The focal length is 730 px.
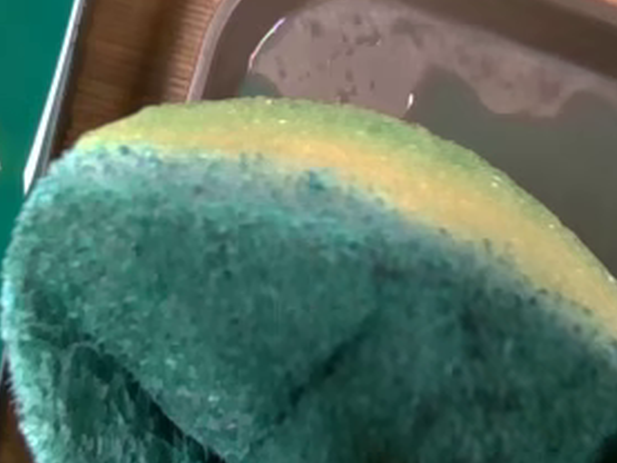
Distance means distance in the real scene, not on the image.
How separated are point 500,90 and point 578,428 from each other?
0.569 ft

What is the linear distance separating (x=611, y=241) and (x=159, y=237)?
19.7 cm

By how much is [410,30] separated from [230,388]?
171mm

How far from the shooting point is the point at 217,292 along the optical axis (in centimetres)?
6.6

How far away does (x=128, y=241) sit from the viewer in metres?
0.067

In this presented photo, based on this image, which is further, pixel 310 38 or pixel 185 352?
pixel 310 38

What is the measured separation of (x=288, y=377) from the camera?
0.069 m

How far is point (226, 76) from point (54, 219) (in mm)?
148

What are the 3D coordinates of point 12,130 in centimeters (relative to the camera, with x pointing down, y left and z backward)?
(-2.9, 8.4, -20.8)

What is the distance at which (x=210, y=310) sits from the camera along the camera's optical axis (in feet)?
0.220

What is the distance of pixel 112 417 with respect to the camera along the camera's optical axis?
0.075 metres

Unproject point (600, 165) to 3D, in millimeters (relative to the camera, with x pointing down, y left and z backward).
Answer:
(-20, -91, -227)

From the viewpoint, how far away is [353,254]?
63 mm

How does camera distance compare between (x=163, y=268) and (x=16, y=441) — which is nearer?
(x=163, y=268)

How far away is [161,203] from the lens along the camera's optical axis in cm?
6.5

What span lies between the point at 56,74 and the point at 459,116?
0.387 ft

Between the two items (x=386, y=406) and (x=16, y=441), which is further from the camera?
(x=16, y=441)

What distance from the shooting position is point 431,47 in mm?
220

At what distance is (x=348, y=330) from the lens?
0.214ft

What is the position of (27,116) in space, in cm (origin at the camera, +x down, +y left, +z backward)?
(-3.2, 8.0, -20.8)
